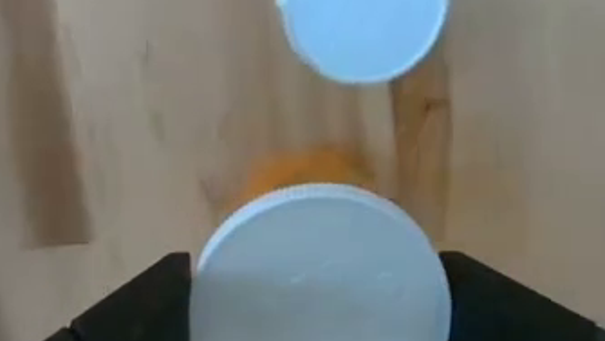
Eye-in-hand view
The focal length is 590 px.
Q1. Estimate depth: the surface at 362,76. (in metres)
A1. 0.101 metres.

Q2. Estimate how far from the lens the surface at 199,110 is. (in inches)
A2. 6.4 inches.

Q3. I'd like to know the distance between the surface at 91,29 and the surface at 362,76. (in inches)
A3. 3.6 inches.

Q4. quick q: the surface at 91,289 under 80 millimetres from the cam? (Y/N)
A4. N.

